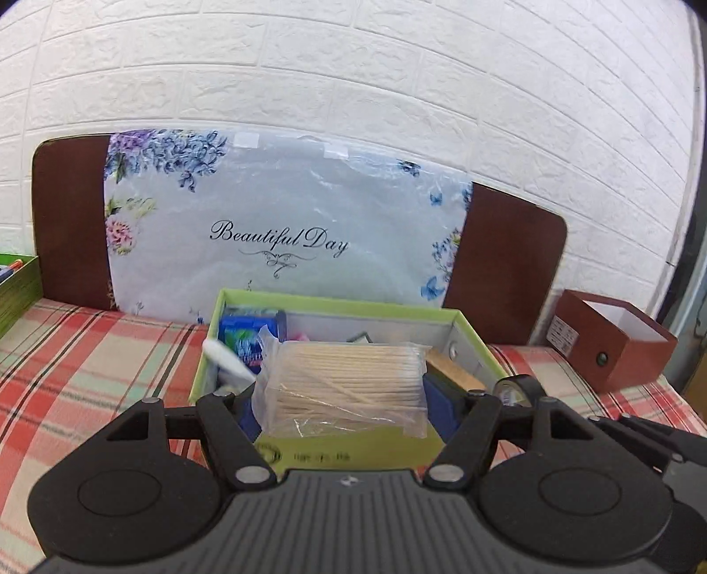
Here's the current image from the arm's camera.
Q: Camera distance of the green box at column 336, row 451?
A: 23.4 centimeters.
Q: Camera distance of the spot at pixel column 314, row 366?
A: 15.0 centimeters.
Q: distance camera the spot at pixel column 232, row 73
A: 31.0 centimeters.
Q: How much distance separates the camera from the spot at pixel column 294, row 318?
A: 34.7 centimeters.
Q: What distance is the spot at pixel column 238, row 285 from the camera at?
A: 41.1 centimeters.
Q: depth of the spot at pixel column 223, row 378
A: 23.5 centimeters.
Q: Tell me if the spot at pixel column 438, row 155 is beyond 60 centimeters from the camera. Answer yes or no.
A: No.
